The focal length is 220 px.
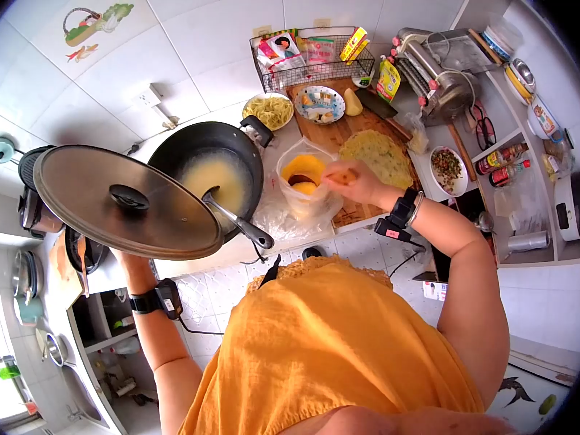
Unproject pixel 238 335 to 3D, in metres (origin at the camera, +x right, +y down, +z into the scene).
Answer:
(-0.065, 0.155, 0.257)

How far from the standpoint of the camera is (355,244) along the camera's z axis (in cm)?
138.6

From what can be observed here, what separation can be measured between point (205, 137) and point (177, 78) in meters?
0.26

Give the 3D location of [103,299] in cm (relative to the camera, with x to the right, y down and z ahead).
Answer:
(-122.1, 54.2, 100.6)

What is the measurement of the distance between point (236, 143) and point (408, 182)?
55.9 centimetres

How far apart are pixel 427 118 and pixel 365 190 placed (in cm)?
59.0

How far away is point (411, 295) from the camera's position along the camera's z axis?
1271mm

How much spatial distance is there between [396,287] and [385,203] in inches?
48.05

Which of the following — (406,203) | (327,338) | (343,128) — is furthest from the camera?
(343,128)

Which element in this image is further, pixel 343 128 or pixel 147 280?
pixel 343 128

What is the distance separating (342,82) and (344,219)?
563 millimetres

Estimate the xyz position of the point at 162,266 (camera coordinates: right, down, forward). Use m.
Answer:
(-0.398, 0.152, 0.606)

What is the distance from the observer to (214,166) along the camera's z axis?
617mm

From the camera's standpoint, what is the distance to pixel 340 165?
376 millimetres

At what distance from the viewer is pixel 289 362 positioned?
0.20 metres

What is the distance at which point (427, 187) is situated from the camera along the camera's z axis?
715mm

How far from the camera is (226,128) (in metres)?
0.55

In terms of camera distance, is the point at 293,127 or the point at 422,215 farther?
the point at 293,127

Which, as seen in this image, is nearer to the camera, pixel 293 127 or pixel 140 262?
pixel 140 262

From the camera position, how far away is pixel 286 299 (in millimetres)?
293

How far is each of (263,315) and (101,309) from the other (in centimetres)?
149.2

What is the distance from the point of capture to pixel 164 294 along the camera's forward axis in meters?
0.30

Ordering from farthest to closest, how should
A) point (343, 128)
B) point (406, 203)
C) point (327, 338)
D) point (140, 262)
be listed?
point (343, 128), point (406, 203), point (140, 262), point (327, 338)
